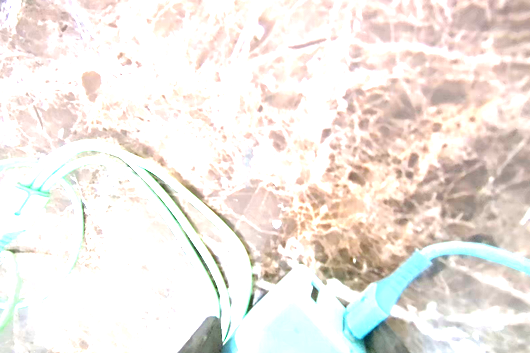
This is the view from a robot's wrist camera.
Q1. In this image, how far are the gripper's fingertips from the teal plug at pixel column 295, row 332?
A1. 22 millimeters

